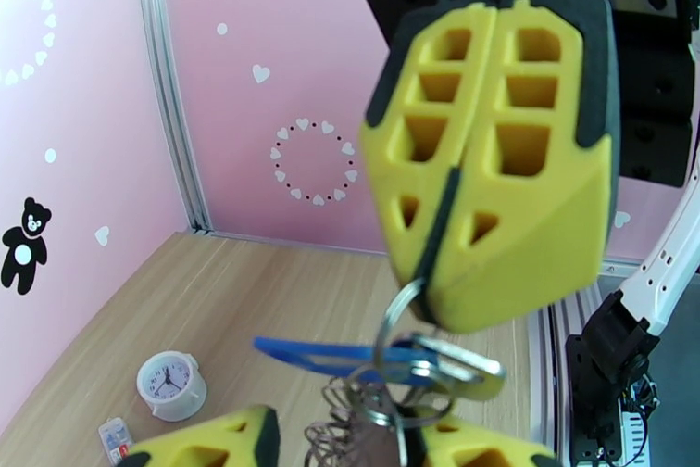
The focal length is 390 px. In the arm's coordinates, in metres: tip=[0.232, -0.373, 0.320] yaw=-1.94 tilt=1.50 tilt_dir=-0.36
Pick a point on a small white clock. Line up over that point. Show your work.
Small white clock: pixel (171, 385)
Spot straight below the gripper: below the picture
Gap right in the picture ≈ -0.242 m
Gap up in the picture ≈ 0.209 m
Picture right, in the arm's axes = (cos(yaw), sin(yaw)) = (cos(-1.94), sin(-1.94)) = (-0.361, -0.933)
Picture up, in the arm's axes = (-sin(yaw), cos(yaw)) = (0.933, -0.361)
Move = gap right × picture right + gap up × picture up = -0.242 × (-0.361, -0.933) + 0.209 × (0.933, -0.361) = (0.282, 0.150) m
Goal = tip + move = (0.232, -0.373) + (0.282, 0.150) = (0.514, -0.223) m
Distance to move = √(0.282² + 0.150²) = 0.319 m
Lined up before the move (within 0.02 m)? 0.319 ≥ 0.02, so no
